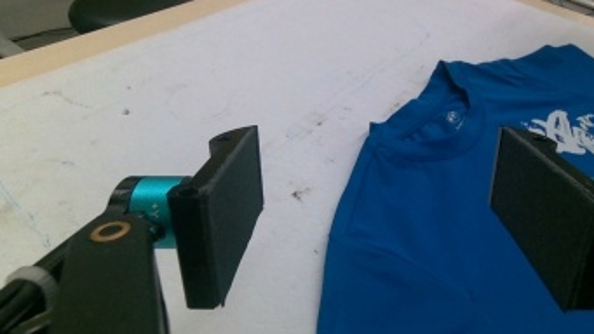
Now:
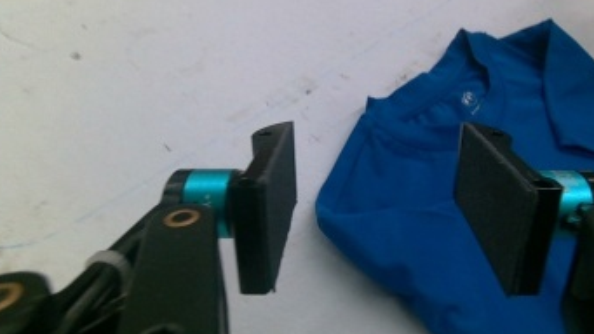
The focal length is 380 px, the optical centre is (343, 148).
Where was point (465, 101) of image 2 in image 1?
[450, 119]
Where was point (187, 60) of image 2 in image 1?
[216, 107]
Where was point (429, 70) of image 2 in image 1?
[417, 97]
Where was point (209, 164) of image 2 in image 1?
hidden
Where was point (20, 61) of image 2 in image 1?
[82, 120]
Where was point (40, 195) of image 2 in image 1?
hidden
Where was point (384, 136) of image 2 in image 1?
[386, 153]
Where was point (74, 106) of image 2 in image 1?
[131, 152]
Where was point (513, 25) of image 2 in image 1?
[485, 52]
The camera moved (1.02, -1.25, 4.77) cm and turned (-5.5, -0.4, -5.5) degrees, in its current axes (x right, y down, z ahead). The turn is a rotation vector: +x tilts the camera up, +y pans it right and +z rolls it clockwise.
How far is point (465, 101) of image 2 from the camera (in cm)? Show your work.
Match in image 1: (450, 119)
Lens distortion: small
Corrected for the turn = (450, 119) rotated by (5.5, 0.4, 5.5) degrees = (458, 93)
Disparity in y = 93 - 101 = -8 px, too small to triangulate
Estimated depth: about 26.6 cm
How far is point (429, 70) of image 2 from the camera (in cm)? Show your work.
Match in image 1: (417, 97)
Lens distortion: small
Corrected for the turn = (417, 97) rotated by (5.5, 0.4, 5.5) degrees = (427, 67)
Disparity in y = 67 - 70 = -3 px, too small to triangulate
Estimated depth: about 29.6 cm
